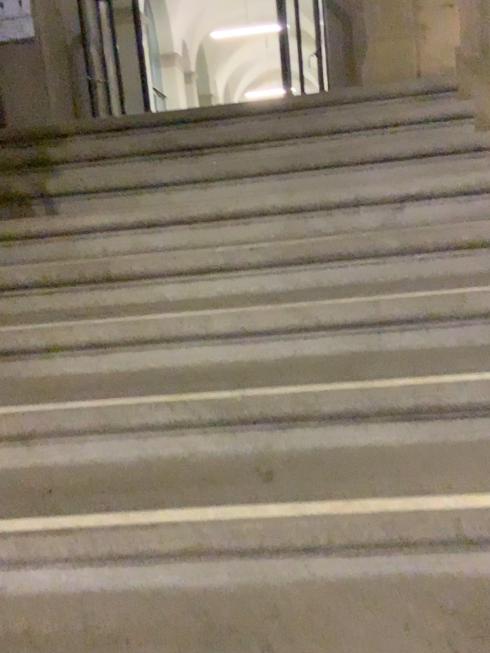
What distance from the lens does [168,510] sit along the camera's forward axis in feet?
4.51

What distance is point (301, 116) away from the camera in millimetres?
3037

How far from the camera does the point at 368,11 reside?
11.3 feet

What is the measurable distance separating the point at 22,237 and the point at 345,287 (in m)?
1.30

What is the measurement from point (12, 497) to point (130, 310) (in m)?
0.70

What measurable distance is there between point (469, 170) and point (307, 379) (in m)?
1.25

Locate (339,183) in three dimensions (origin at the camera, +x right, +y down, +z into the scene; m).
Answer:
(0.35, -0.53, 2.49)

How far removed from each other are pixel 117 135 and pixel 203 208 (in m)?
1.04

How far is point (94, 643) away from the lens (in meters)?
1.20

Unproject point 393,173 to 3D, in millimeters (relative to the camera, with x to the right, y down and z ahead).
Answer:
(554, -569, 2507)

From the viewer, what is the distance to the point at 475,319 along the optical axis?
1817 mm

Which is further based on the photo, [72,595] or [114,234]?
[114,234]

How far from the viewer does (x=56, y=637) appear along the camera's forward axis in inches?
48.3

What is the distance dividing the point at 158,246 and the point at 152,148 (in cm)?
97

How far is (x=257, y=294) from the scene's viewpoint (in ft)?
6.57

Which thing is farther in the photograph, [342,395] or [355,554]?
[342,395]

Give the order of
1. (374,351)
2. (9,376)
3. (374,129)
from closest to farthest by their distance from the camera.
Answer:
(374,351)
(9,376)
(374,129)

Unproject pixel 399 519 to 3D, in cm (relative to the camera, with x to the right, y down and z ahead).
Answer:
(30, 37, 128)

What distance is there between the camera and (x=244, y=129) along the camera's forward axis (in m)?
3.03

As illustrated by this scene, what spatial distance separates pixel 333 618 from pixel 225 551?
0.82ft

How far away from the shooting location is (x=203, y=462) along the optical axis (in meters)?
1.55

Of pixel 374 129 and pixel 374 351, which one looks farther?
pixel 374 129

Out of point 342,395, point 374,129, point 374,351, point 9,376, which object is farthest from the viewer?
point 374,129
